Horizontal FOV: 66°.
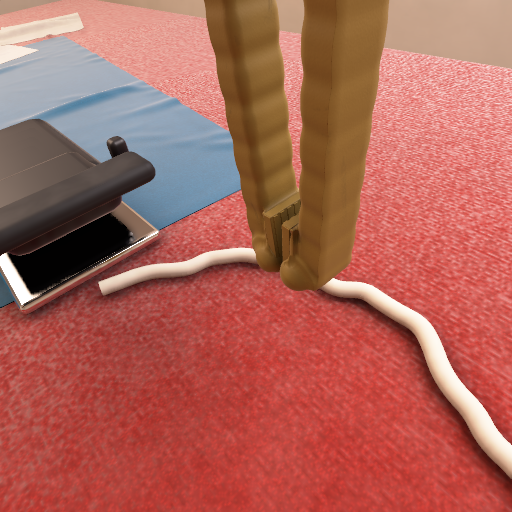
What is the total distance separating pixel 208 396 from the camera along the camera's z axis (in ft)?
1.065

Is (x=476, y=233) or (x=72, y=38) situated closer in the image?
(x=476, y=233)

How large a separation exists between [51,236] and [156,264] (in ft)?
0.350

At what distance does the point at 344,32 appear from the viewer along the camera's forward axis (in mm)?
126

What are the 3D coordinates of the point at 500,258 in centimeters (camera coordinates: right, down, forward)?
(24.7, 0.3, 40.0)

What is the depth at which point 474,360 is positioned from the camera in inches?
12.67

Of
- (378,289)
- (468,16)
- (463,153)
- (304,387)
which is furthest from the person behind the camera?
(468,16)

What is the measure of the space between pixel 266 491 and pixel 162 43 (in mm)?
1225

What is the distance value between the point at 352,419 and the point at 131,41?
51.11 inches

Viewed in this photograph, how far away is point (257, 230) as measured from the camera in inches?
9.04

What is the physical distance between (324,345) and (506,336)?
0.500ft

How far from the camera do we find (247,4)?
0.159 m

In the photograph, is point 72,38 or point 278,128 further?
point 72,38

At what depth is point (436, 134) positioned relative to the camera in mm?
597

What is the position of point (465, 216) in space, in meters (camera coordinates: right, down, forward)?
(0.240, -0.045, 0.453)

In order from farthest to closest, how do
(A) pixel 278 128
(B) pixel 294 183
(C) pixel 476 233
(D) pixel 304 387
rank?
(C) pixel 476 233, (D) pixel 304 387, (B) pixel 294 183, (A) pixel 278 128

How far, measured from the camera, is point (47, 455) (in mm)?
303

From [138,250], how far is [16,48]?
4.173 ft

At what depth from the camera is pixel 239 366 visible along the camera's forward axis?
1.121ft

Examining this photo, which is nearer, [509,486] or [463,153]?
[509,486]

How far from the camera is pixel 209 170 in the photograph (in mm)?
591

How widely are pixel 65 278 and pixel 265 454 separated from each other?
28.1 cm

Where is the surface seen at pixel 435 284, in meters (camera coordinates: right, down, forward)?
(0.174, 0.028, 0.384)
